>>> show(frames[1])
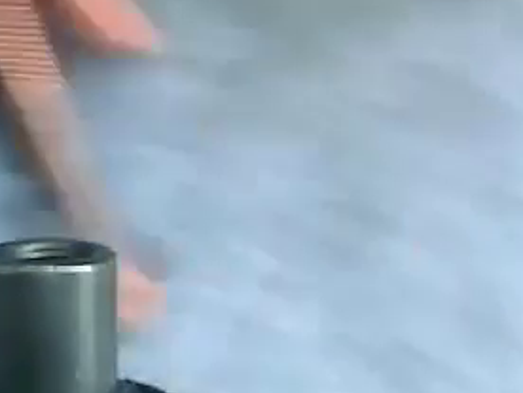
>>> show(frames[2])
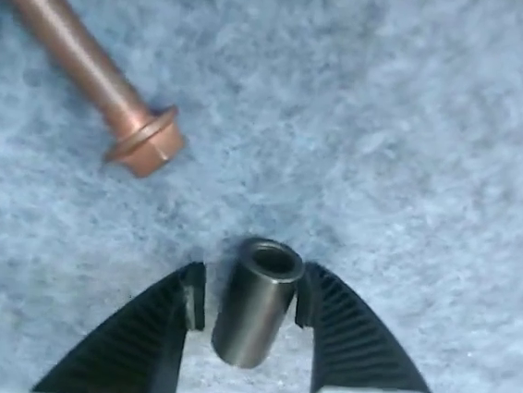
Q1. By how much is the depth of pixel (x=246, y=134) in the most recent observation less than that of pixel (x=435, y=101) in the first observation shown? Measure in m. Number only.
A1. 0.084

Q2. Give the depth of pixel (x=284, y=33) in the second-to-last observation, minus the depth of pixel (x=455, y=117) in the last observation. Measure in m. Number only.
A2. 0.077

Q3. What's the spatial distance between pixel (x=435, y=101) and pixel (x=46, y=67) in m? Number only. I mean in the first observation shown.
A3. 0.078

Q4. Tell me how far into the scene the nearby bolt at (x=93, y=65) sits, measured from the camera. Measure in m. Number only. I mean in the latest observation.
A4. 0.081

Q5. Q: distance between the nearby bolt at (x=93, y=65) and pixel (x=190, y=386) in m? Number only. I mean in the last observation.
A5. 0.112

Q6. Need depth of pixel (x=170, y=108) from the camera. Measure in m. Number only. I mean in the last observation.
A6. 0.088

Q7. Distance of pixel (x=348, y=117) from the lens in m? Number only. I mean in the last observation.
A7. 0.095

